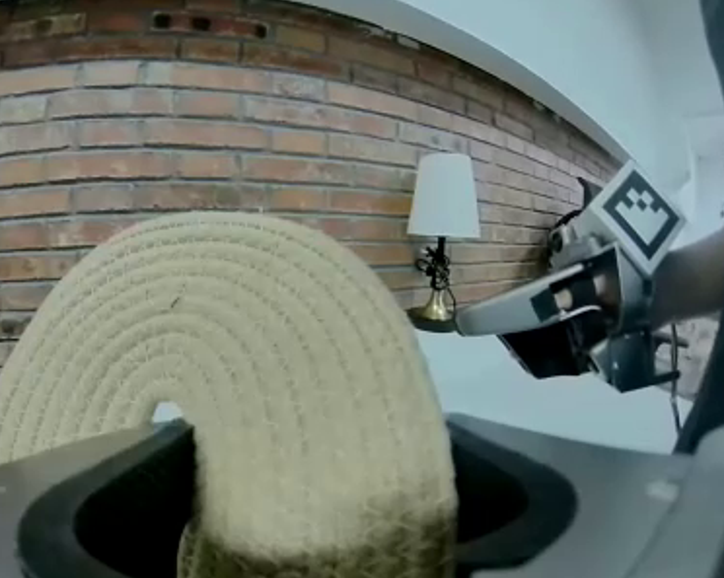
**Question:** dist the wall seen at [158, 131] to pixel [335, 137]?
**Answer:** 357 mm

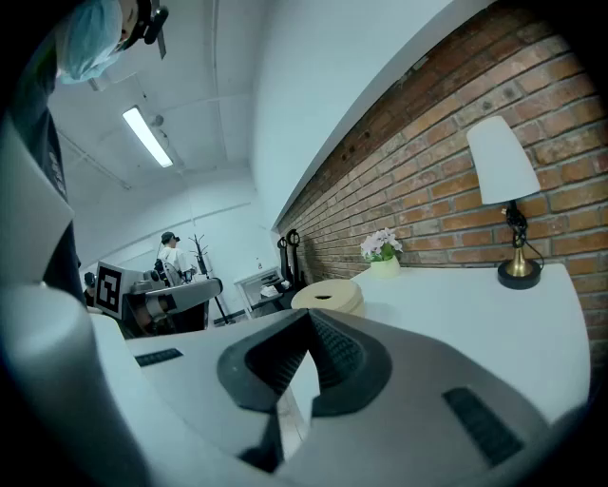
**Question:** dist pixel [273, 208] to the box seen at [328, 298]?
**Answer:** 1907 mm

